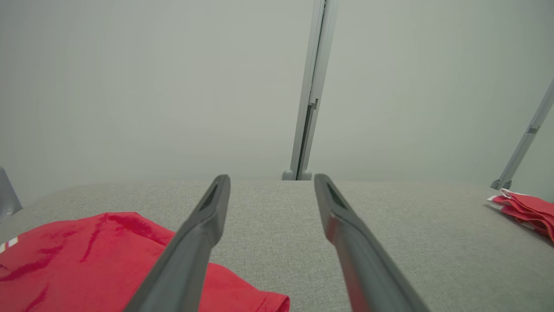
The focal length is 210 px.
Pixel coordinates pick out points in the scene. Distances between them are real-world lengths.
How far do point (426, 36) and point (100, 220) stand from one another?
930 millimetres

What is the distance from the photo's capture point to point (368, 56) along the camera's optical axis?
669 millimetres

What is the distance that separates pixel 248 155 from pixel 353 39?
49.6cm

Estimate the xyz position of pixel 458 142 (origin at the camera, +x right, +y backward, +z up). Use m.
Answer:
(0.750, -0.858, 0.092)

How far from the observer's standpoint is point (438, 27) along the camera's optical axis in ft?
2.153

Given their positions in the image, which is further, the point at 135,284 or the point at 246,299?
the point at 246,299

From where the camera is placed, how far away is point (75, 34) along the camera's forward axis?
1.689ft

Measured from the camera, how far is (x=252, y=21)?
57.8 cm

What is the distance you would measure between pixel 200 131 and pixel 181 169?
0.155 m

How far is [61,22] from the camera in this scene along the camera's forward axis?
1.632ft

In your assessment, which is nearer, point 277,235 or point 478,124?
point 277,235

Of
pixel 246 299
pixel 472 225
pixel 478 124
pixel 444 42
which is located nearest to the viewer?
pixel 246 299

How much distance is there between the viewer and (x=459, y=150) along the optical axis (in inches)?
34.51

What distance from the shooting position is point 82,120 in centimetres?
60.6

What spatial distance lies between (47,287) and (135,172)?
0.634 meters

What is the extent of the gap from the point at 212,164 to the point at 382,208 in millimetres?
556

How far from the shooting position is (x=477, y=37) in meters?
0.683

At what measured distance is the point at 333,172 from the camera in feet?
2.757

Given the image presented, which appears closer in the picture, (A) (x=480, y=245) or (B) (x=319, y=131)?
(A) (x=480, y=245)

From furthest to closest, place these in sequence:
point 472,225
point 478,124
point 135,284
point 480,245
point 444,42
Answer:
point 478,124 > point 444,42 > point 472,225 > point 480,245 > point 135,284

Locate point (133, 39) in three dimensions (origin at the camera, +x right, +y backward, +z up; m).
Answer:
(-0.378, -0.546, 0.332)

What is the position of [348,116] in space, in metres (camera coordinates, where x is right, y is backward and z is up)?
(0.251, -0.749, 0.172)

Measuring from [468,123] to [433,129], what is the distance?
15.9 cm
